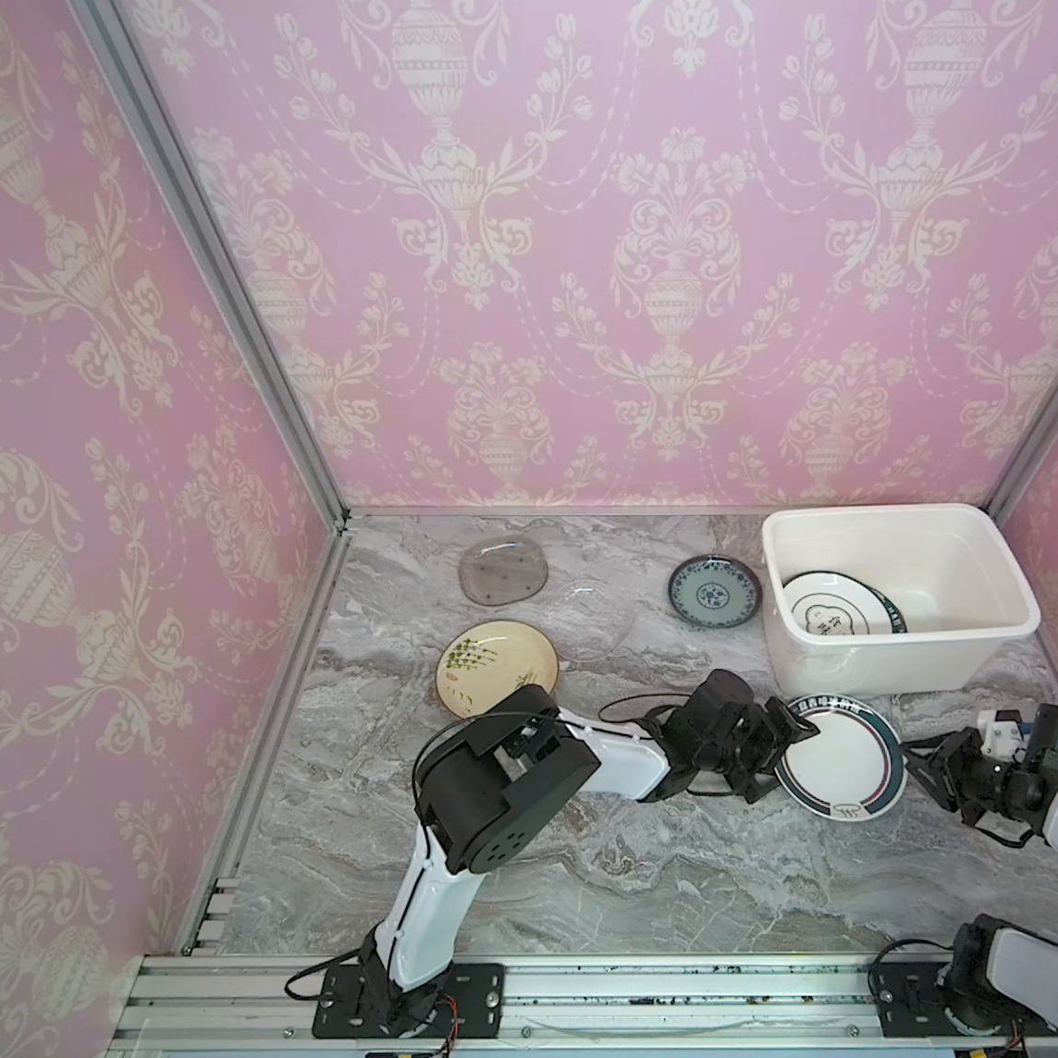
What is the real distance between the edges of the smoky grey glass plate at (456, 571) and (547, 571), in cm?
15.1
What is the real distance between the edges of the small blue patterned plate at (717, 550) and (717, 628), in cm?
14.3
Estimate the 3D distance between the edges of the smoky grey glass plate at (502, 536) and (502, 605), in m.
0.130
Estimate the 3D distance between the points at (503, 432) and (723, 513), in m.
0.415
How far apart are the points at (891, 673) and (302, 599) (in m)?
0.963
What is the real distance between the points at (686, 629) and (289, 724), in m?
0.603
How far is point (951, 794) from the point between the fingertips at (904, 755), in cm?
9.6
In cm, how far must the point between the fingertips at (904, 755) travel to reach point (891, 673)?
13.9
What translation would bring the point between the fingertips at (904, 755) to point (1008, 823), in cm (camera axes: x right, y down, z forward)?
13.1, 8.7, -0.6
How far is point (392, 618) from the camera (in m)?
1.094
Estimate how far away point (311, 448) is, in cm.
114.2
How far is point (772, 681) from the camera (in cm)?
101.5
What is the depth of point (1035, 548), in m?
1.166
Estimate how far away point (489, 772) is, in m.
0.538
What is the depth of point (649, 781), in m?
0.694
